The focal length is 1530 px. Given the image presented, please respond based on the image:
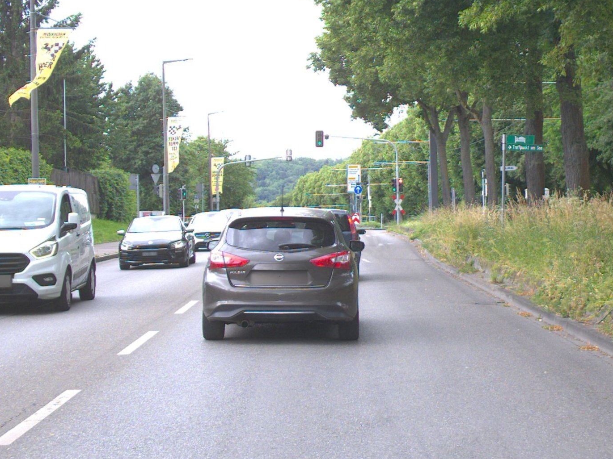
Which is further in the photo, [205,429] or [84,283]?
[84,283]

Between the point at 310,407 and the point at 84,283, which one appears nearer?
the point at 310,407

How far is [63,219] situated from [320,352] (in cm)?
939

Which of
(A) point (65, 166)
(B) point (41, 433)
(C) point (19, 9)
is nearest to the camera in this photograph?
(B) point (41, 433)

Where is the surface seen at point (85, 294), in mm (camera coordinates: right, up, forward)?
(-3446, -1000, 23975)

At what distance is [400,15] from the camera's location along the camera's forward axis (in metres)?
35.1

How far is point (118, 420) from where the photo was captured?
11.0 metres

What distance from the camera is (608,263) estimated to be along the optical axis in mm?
22826

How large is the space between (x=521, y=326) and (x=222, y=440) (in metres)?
10.1

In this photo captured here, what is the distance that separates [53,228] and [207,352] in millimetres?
8450

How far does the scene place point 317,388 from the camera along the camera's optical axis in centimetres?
1289

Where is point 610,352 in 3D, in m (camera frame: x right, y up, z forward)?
(3.23, -1.30, 16.22)

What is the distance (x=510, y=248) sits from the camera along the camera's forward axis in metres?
29.9

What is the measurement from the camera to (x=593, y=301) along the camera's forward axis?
19.4m

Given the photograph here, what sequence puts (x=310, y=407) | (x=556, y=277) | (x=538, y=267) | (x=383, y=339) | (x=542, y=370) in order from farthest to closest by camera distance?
(x=538, y=267) → (x=556, y=277) → (x=383, y=339) → (x=542, y=370) → (x=310, y=407)

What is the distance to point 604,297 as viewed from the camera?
19544mm

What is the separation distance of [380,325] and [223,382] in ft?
21.6

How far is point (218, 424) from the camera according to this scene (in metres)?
10.8

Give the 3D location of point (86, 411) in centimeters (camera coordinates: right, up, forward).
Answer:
(-165, -135, 1151)

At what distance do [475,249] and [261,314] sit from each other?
2097 centimetres

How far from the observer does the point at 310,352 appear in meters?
16.2

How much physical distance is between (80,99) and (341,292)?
209ft

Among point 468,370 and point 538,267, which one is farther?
point 538,267
